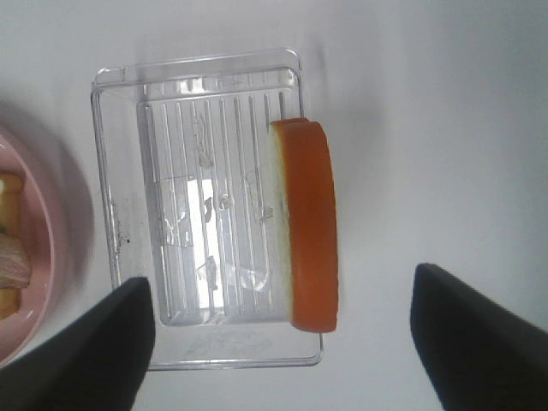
Prompt: Say whether the arm needs to shift left or right to align with the plate @ (35, 235).
Response: left

Prompt: Let me know the depth of the plate @ (35, 235). Answer in millimetres. Digits only.
Response: 327

